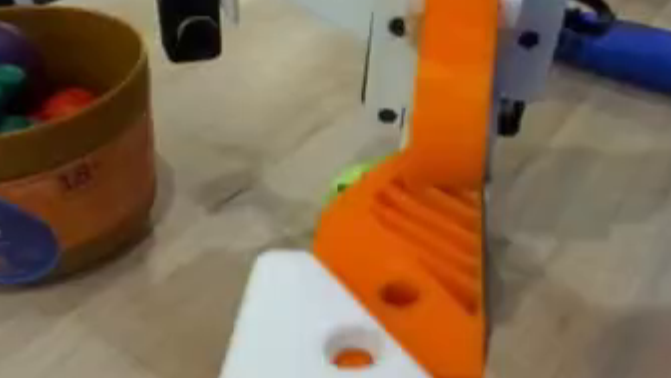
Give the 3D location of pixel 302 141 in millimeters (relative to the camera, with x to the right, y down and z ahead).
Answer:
(-21, -33, 508)

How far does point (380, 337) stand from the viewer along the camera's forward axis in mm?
134

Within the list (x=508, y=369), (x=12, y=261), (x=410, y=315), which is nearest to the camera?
(x=410, y=315)

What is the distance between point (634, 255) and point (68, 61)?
352mm

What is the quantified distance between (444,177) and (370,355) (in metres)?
0.053

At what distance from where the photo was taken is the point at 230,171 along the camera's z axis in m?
0.483

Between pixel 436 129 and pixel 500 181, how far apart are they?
0.302 metres

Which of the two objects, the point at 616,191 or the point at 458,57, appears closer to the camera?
the point at 458,57

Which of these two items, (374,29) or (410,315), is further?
(374,29)

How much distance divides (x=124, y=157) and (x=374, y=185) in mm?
242

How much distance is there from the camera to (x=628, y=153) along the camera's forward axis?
48.5cm

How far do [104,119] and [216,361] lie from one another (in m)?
0.127

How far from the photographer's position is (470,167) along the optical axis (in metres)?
0.174

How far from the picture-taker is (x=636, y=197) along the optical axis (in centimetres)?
44.7

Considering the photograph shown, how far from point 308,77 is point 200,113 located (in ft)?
0.293

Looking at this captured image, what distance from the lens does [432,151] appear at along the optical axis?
0.572 ft

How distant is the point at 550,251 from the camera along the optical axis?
1.352ft

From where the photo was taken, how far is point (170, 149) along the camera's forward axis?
0.503m

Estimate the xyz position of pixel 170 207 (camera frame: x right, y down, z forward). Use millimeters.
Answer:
(-96, 10, 455)

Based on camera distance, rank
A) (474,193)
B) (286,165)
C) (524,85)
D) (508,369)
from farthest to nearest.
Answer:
(286,165)
(508,369)
(524,85)
(474,193)

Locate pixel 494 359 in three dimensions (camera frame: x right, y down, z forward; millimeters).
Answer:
(79, 84, 354)

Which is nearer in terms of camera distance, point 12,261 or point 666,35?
point 12,261

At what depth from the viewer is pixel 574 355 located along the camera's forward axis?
1.158ft
